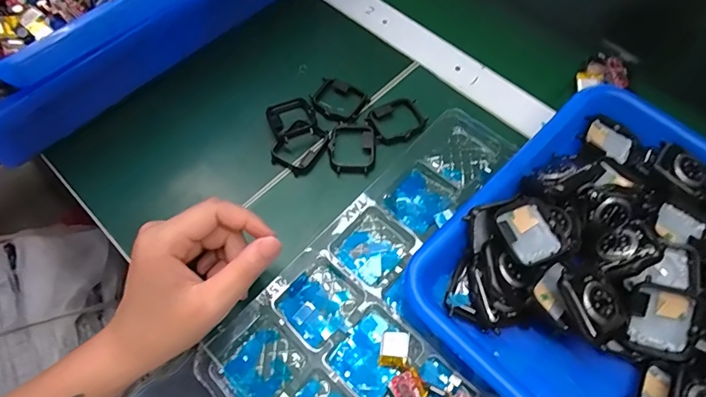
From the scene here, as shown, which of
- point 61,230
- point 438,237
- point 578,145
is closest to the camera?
point 438,237

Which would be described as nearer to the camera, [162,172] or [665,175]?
[665,175]

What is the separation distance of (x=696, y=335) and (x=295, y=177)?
0.280 m

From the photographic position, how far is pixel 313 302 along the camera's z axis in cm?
29.5

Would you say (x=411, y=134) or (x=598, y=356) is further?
(x=411, y=134)

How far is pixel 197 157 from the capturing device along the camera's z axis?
0.539 meters

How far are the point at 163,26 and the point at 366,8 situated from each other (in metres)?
0.192

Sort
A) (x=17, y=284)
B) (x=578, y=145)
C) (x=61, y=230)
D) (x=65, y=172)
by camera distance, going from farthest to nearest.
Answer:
(x=61, y=230), (x=17, y=284), (x=65, y=172), (x=578, y=145)

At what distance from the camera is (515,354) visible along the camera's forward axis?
0.877ft

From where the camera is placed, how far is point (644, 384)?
0.257 metres

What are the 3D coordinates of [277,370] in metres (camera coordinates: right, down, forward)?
(-0.049, 0.111, 0.275)

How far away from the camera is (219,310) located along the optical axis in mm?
249

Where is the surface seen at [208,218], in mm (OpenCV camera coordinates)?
(-84, 12, 251)

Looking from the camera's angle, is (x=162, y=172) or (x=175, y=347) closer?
(x=175, y=347)

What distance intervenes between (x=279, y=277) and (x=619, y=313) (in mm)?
213

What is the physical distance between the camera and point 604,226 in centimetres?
28.9

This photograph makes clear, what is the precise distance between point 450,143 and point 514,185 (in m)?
0.073

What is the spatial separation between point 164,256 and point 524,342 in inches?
8.82

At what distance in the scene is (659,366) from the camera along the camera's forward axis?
0.847 feet

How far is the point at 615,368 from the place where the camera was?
0.262 metres

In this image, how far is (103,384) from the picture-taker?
26.3cm

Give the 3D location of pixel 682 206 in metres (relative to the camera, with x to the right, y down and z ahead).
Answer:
(0.229, 0.005, 0.298)

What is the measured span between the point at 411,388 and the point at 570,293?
0.108m
